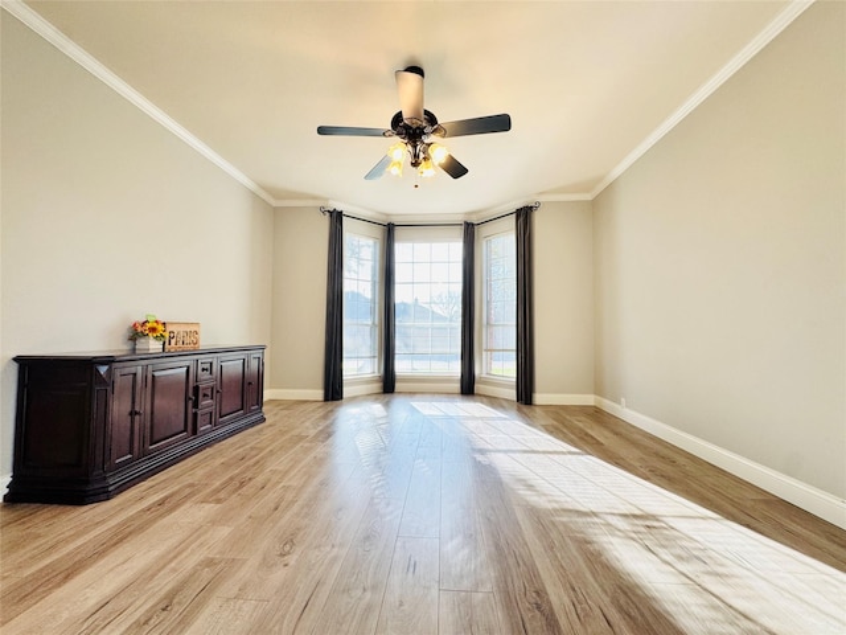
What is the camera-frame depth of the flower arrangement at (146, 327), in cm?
287.3
